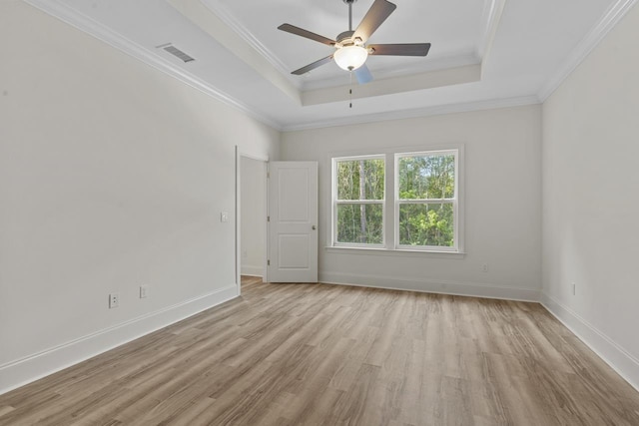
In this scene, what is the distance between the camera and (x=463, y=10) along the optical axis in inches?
115

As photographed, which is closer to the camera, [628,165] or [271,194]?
[628,165]

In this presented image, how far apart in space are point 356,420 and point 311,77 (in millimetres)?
3939

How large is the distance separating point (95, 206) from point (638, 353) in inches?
168

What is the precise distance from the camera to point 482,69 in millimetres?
3619

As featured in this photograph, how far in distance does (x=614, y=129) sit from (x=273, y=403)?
3266mm

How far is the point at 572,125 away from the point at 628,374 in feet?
7.65

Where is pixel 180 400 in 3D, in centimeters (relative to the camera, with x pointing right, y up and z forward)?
(-89, -121, 204)

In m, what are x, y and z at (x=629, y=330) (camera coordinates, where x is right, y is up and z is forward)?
(2.25, -0.86, 2.30)

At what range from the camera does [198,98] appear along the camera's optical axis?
3.81m

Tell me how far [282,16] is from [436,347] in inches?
133

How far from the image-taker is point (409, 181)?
5.01 meters

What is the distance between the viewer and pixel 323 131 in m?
5.46

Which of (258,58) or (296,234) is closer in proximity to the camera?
(258,58)

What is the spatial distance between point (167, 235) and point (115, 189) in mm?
749

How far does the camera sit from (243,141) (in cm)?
468

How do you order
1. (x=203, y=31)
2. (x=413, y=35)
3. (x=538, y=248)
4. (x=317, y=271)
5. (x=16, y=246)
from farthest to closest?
(x=317, y=271)
(x=538, y=248)
(x=413, y=35)
(x=203, y=31)
(x=16, y=246)

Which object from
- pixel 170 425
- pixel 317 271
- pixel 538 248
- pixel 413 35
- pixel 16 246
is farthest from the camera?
pixel 317 271

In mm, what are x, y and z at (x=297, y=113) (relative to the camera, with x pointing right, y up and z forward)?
(-350, 1558, 4953)

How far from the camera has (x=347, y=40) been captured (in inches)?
99.0

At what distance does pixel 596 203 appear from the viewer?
280cm

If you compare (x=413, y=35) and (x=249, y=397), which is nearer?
(x=249, y=397)

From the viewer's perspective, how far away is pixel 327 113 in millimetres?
4973
